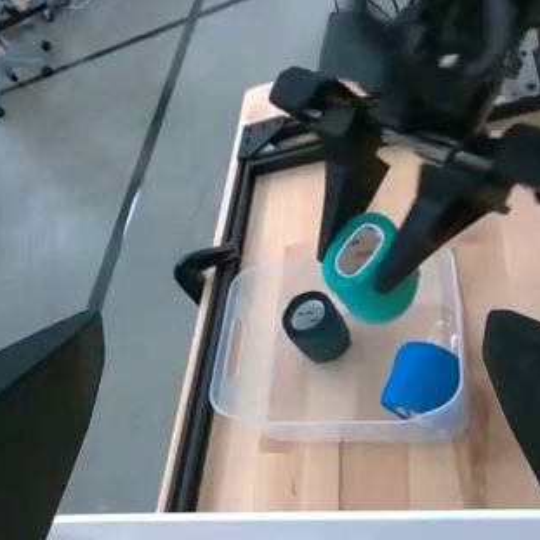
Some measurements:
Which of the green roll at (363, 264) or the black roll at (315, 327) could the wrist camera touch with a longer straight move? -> the black roll
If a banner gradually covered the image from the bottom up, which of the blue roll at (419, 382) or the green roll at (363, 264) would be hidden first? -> the blue roll
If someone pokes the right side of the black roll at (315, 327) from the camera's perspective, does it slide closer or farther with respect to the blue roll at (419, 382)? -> farther
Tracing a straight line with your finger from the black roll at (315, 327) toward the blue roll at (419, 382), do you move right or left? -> right
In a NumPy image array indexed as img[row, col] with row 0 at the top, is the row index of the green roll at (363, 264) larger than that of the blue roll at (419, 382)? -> no
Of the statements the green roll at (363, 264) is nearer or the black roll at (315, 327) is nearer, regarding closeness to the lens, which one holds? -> the green roll is nearer
